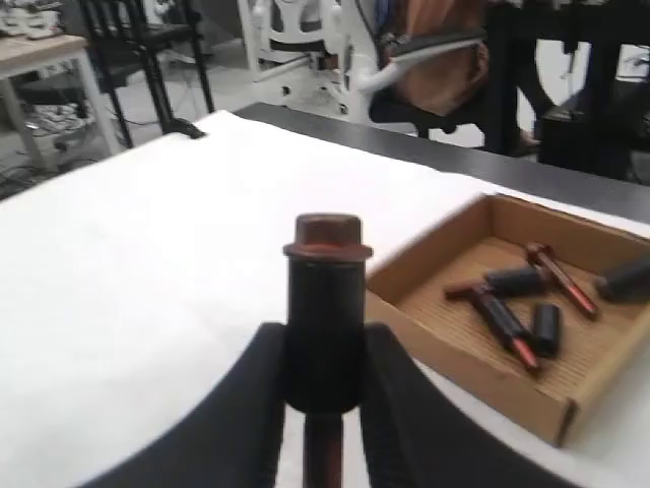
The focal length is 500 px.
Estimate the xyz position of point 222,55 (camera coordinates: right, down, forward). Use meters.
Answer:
(-0.840, -1.351, 4.079)

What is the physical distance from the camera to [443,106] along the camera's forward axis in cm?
146.6

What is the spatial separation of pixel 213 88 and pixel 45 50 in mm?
1872

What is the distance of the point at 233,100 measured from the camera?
308.3cm

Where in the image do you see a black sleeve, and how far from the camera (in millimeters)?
(323, 310), 104 millimeters

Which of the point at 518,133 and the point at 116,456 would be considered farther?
the point at 518,133

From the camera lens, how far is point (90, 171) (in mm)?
659

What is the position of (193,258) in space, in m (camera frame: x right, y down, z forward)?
(-0.121, 0.033, 0.454)

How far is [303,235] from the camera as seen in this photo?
0.361 ft

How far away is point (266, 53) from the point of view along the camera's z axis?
3.400 metres

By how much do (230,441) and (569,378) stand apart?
27.7 centimetres

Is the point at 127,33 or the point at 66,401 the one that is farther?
the point at 127,33

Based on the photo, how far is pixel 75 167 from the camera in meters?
2.457

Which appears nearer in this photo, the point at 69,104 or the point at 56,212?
the point at 56,212

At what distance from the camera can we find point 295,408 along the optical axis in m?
0.108

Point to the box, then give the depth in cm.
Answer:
[477,390], 28.9 cm

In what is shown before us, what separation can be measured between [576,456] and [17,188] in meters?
2.399

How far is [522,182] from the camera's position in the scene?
19.41 inches

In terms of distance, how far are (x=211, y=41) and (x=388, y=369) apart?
420.9cm
